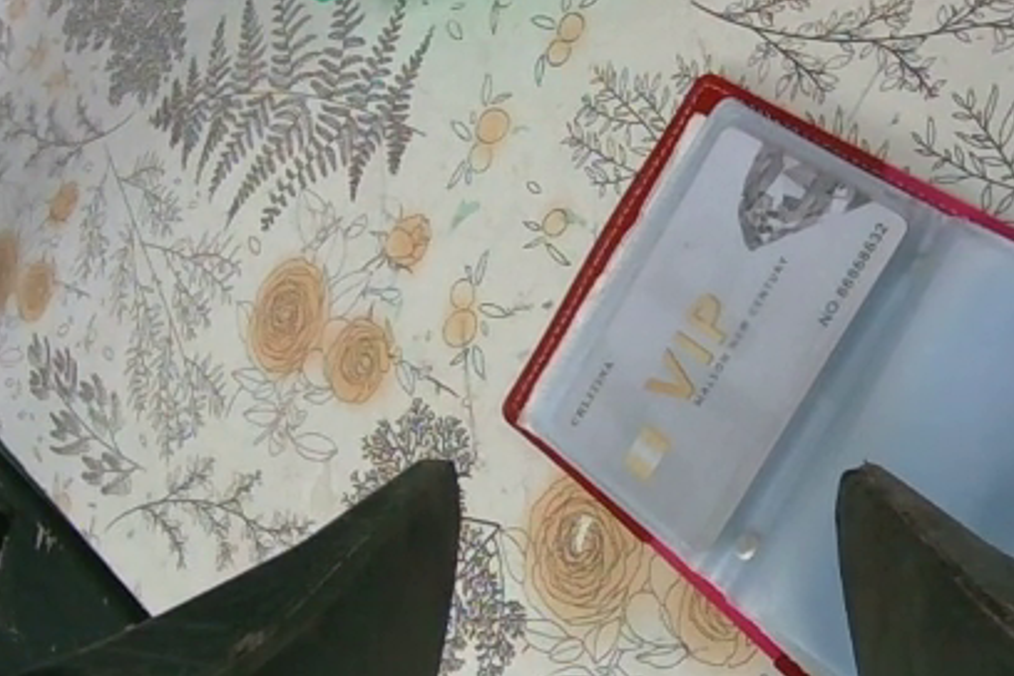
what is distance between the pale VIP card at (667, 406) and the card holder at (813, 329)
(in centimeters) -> About 4.0 centimeters.
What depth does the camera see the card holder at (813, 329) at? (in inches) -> About 9.1 inches.
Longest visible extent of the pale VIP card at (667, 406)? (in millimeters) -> About 89 millimeters.
